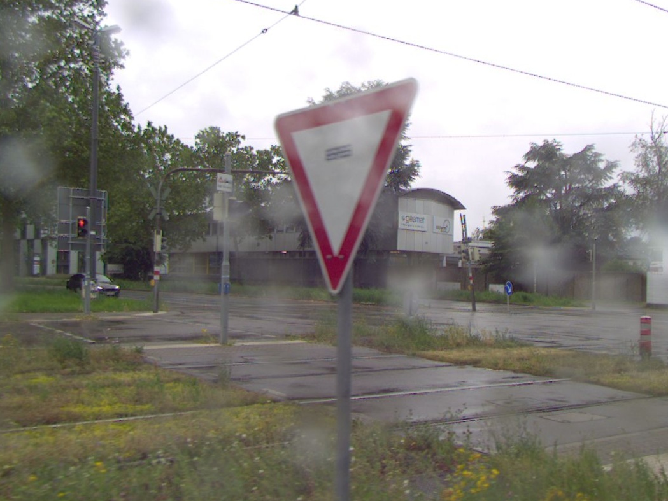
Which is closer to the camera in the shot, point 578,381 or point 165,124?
point 578,381

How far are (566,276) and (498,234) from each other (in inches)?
275

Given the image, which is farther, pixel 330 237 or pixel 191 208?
pixel 191 208

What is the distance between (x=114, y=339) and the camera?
10.2 metres

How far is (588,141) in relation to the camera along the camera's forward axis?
7630cm

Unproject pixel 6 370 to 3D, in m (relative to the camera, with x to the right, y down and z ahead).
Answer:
(-4.31, 1.51, 8.18)

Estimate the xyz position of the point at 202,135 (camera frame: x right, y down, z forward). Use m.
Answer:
(-11.50, -9.66, 54.78)

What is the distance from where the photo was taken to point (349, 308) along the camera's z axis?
236 cm

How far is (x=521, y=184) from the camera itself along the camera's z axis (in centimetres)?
7735

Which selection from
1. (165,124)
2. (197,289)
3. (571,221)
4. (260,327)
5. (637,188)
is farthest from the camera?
(571,221)

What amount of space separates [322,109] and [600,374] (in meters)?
8.08

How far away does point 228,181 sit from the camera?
12663 millimetres

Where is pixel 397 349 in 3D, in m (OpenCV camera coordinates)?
(1.23, 1.84, 12.18)

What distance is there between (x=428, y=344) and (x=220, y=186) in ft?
16.9

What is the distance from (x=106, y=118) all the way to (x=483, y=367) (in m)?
26.6

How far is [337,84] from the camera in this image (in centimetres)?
232

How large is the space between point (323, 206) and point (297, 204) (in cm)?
17

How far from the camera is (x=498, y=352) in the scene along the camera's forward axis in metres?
11.4

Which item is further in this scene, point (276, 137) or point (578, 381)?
point (578, 381)

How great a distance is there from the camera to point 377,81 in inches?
86.6

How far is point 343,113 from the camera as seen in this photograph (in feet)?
7.61

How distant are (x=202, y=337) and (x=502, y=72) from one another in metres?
11.3

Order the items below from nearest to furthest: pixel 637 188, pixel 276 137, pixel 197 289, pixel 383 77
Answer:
pixel 383 77, pixel 276 137, pixel 197 289, pixel 637 188
